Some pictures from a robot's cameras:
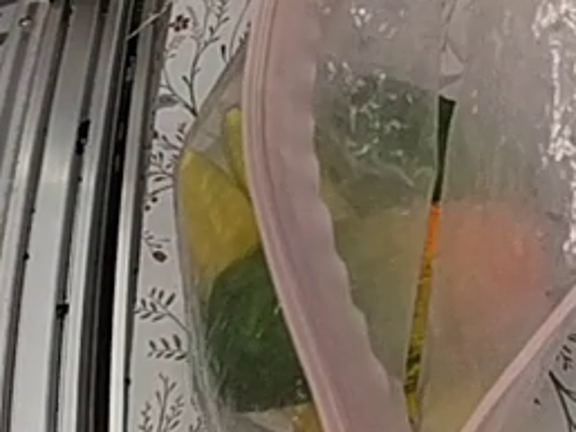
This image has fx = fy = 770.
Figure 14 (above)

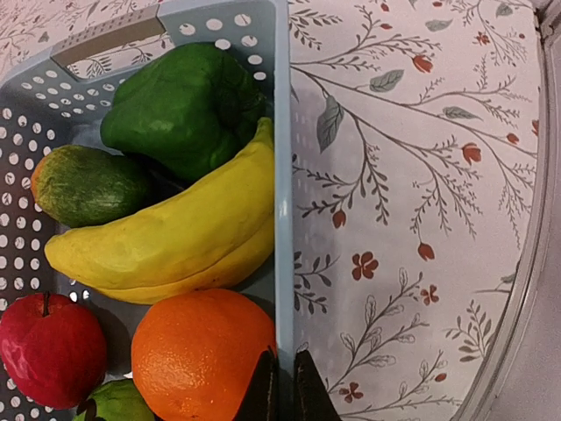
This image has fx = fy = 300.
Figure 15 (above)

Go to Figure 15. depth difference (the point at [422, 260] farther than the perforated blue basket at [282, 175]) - 3 inches
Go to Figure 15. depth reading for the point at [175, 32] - 5 inches
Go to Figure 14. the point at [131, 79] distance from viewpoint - 20 inches
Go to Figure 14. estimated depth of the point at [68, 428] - 15 inches
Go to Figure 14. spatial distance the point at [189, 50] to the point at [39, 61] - 4 inches
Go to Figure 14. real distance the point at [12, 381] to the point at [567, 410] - 12 inches
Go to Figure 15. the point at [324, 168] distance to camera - 7 inches
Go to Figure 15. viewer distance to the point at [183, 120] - 5 inches
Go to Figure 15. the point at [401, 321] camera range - 6 inches
